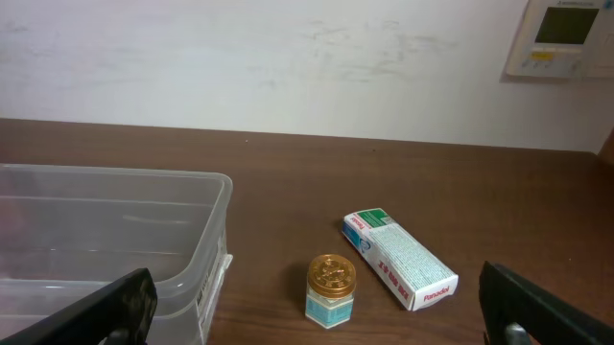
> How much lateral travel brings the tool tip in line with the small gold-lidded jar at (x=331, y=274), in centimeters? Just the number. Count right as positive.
2.1
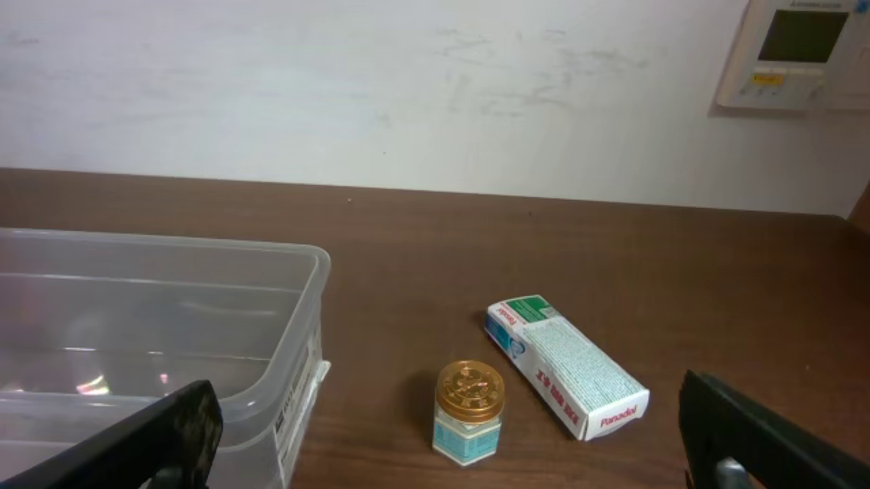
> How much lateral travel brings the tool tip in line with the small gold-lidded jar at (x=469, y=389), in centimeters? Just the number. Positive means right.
2.1
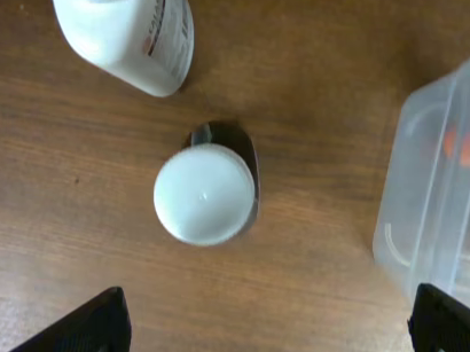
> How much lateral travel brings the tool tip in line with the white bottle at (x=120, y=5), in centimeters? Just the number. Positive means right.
-4.8
